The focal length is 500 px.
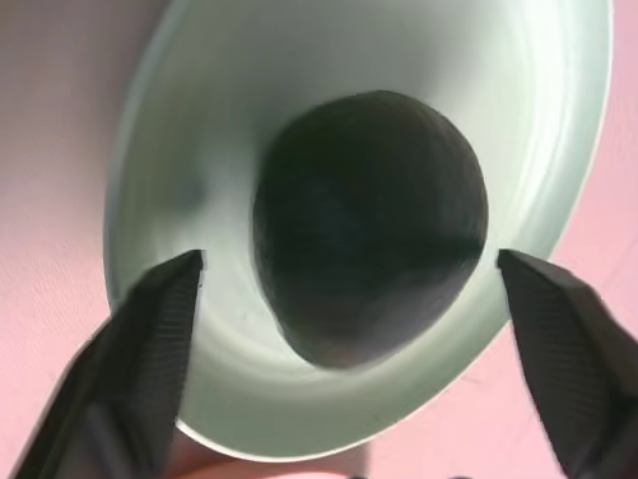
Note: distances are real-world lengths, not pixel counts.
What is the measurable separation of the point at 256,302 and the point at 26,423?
0.242 feet

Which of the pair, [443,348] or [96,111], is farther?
[443,348]

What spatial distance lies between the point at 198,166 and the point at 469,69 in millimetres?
100

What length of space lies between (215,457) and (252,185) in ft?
0.340

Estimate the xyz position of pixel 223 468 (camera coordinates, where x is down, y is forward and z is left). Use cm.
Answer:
(8.3, 18.0, 3.5)

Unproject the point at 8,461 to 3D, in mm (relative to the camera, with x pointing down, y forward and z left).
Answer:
(63, 138, 87)

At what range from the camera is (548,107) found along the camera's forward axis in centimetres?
20.4

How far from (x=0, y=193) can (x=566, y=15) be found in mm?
187

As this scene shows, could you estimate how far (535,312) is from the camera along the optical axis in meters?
0.108

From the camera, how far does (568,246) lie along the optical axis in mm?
268

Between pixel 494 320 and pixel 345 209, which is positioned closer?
pixel 345 209

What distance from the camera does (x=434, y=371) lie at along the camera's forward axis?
0.716 ft

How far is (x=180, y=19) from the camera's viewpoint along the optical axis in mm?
115

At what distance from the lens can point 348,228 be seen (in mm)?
121

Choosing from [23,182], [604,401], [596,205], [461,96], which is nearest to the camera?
[604,401]

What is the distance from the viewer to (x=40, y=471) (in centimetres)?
6.6

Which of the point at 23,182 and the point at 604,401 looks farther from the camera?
the point at 23,182

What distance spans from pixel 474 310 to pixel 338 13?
14.3 cm

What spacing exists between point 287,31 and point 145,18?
3.6cm

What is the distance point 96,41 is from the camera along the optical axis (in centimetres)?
10.9

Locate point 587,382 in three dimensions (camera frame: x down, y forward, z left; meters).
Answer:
(0.024, 0.085, -0.046)

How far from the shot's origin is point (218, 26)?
0.120 meters

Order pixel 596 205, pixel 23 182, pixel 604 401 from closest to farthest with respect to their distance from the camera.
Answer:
pixel 604 401 < pixel 23 182 < pixel 596 205
